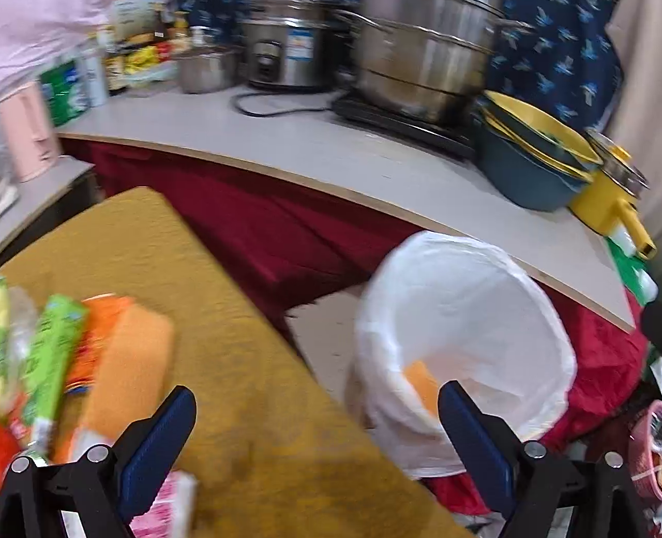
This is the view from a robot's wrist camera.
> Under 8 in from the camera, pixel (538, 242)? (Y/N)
N.
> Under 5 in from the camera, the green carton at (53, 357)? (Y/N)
N.
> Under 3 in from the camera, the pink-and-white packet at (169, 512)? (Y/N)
N.
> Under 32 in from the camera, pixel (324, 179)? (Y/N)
Y.
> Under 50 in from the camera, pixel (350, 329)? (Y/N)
Y.
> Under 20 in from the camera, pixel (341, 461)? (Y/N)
Y.
